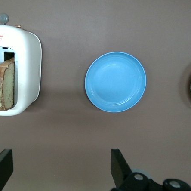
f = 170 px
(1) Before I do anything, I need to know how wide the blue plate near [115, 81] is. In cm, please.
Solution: 19.9 centimeters
